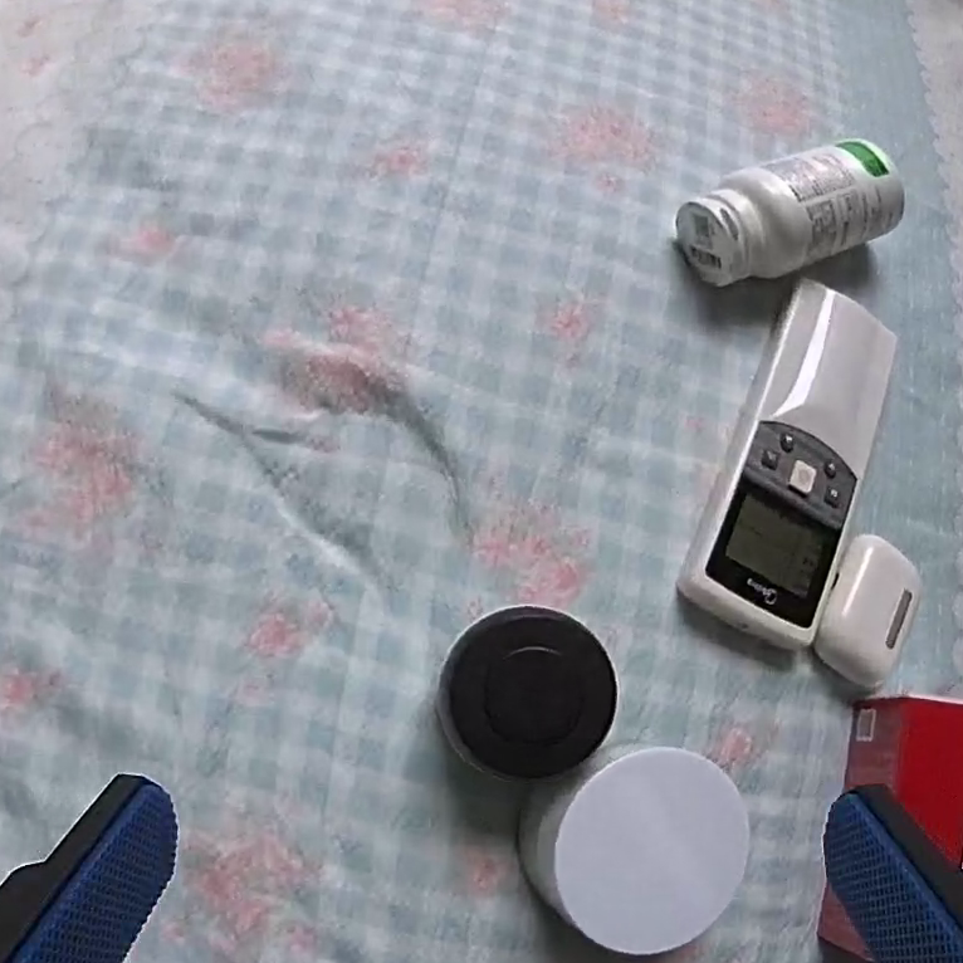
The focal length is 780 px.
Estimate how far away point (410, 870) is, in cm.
25.0
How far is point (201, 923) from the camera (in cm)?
23.2
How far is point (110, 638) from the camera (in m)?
0.24
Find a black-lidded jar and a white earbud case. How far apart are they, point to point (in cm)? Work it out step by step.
Black-lidded jar: at (529, 693), depth: about 22.6 cm
White earbud case: at (866, 615), depth: about 28.2 cm
Difference across the image: about 13.7 cm
Depth difference = 28.2 - 22.6 = 5.6 cm
Total distance = sqrt(difference across the image^2 + depth difference^2) = sqrt(13.7^2 + 5.6^2) = 14.8 cm
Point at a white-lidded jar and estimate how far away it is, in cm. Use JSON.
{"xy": [649, 846], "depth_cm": 22.9}
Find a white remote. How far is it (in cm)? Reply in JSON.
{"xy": [792, 462], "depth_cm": 28.8}
